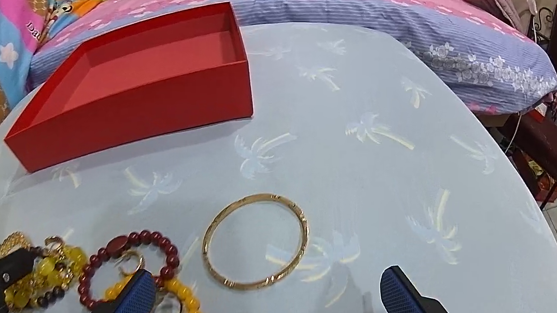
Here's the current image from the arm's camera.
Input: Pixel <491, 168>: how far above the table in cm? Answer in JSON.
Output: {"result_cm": 0.0}
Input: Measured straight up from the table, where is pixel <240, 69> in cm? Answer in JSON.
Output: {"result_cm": 4.8}
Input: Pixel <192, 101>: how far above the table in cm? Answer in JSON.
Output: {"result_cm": 2.7}
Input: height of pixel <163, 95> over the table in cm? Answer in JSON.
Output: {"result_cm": 3.7}
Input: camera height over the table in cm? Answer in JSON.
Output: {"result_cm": 13.9}
